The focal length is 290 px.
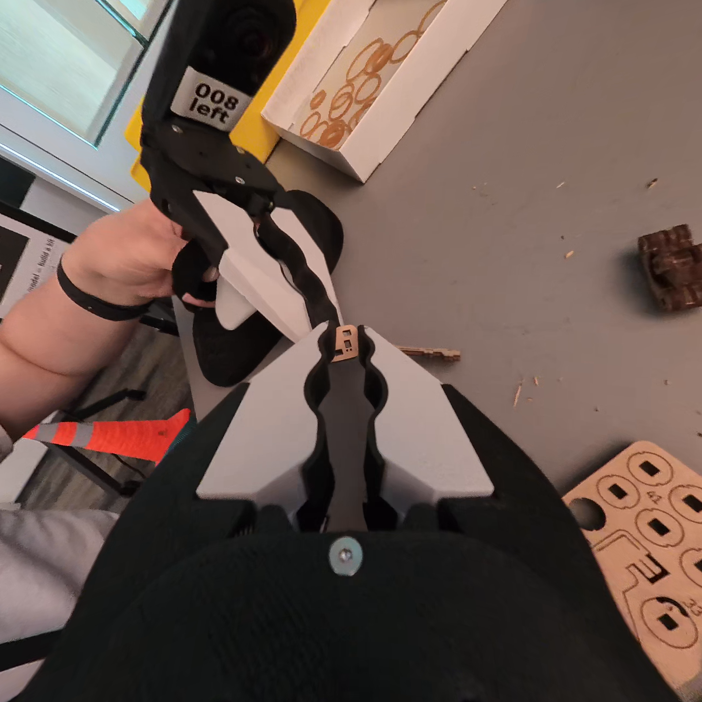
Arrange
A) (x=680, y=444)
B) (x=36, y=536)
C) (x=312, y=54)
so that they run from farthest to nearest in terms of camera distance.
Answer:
(x=312, y=54), (x=36, y=536), (x=680, y=444)

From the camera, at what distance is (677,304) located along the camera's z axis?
0.333 feet

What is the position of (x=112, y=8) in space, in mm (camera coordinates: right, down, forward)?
(-1361, -1954, 1682)

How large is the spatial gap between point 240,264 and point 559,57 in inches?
8.34

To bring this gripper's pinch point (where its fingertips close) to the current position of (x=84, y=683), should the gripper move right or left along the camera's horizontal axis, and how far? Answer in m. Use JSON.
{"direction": "left", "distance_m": 0.033}

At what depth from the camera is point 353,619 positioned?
0.142ft

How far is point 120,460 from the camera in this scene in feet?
5.916

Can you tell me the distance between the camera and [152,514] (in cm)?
6.0

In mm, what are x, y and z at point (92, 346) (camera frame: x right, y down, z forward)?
(-255, -4, 291)

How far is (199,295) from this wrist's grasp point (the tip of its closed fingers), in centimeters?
9.3

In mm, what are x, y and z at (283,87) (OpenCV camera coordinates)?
(-72, -279, 312)

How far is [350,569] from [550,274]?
5.73 inches

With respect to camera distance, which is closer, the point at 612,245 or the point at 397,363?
the point at 397,363

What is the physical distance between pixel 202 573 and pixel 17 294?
31.19 inches

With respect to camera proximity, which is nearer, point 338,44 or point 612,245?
point 612,245

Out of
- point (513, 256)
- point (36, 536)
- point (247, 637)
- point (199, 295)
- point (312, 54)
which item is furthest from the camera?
point (312, 54)

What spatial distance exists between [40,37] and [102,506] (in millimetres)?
2763

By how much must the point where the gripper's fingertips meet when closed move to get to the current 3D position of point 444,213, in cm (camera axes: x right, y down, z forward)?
(5.9, -7.2, 2.9)

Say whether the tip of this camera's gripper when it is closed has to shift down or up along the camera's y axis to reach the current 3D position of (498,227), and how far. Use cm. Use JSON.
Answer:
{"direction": "up", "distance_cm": 5.3}

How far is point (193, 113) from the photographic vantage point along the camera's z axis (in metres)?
0.175

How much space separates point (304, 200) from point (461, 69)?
0.144 meters

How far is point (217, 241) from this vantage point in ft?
0.457

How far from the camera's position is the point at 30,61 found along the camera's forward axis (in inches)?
66.10

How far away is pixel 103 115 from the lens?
1917 mm

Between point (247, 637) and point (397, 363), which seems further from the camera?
point (397, 363)

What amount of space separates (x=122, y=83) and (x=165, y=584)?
112.13 inches

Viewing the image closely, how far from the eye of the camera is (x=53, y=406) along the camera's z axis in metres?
0.328
